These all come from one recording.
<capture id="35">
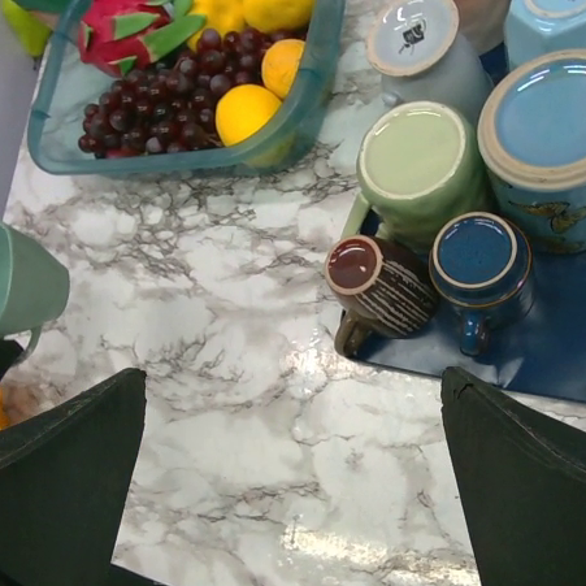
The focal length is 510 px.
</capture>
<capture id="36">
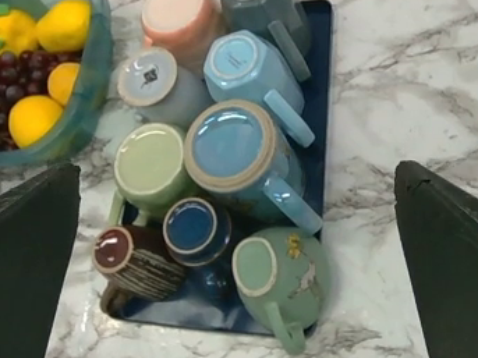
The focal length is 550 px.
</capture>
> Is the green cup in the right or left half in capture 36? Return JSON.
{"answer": "left"}
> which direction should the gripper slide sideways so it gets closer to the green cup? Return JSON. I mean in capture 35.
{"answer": "left"}
